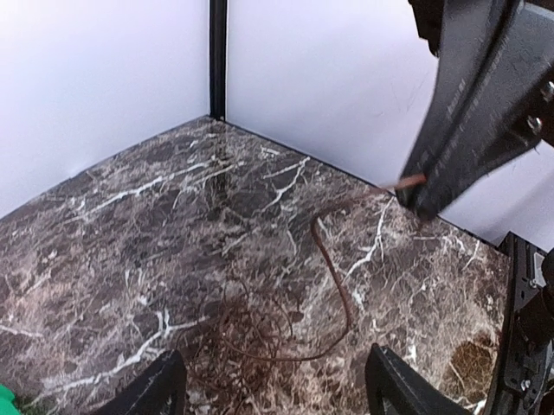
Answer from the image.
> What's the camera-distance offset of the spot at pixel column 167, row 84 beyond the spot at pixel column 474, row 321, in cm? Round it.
About 31 cm.
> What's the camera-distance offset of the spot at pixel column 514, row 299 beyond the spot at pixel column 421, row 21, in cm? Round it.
About 18 cm.
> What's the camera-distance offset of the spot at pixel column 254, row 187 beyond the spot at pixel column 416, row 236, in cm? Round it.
About 7 cm.
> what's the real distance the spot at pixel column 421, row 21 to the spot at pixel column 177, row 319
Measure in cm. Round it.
About 32 cm.
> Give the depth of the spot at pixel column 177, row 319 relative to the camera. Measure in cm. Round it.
About 29 cm.
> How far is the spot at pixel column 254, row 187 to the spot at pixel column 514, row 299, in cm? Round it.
About 43 cm.
